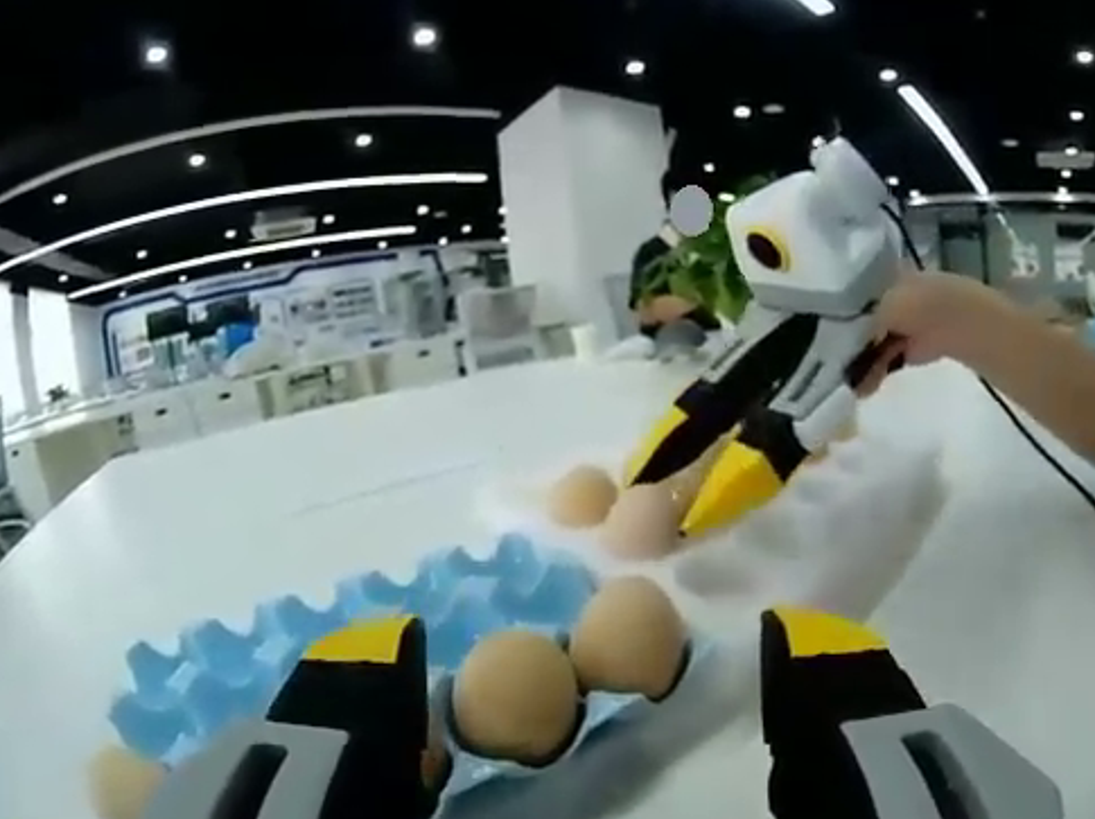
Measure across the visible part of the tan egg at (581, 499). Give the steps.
Actual size ≈ 4.2 cm
Edge pixels: (558, 523), (608, 474)
Size in pixels = √((608 − 558)² + (523 − 474)²) = 70 px
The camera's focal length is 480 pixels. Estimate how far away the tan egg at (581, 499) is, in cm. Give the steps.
Distance from the camera = focal length × actual size ÷ size in pixels = 480 × 4.2 ÷ 70 = 28.8 cm
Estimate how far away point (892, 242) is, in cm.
19.9
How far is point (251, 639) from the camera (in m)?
0.17
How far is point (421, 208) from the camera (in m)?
5.39
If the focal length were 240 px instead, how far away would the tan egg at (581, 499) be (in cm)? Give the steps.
Distance from the camera = focal length × actual size ÷ size in pixels = 240 × 4.2 ÷ 70 = 14.4 cm
